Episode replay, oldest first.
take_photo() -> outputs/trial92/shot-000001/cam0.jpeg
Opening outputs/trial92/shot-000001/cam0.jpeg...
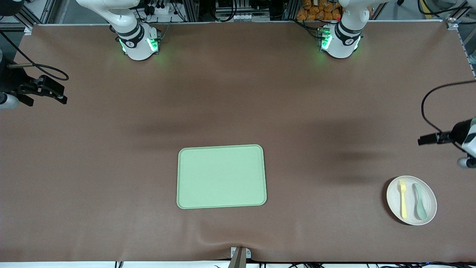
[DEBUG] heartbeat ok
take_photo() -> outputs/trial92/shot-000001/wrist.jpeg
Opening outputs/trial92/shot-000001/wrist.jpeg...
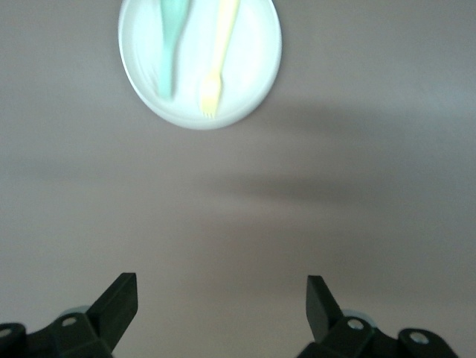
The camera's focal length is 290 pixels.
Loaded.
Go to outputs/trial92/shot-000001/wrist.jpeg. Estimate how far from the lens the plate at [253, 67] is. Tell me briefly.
Looking through the camera, the plate at [253, 67] is about 37.6 cm away.

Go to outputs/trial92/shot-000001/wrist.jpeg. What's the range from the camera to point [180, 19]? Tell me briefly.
Point [180, 19] appears at a camera distance of 36.2 cm.

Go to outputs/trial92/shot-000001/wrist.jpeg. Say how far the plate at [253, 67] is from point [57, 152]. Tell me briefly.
The estimated distance from point [57, 152] to the plate at [253, 67] is 30.6 cm.

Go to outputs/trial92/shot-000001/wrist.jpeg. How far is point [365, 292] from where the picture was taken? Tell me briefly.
Point [365, 292] sits 46.3 cm from the camera.

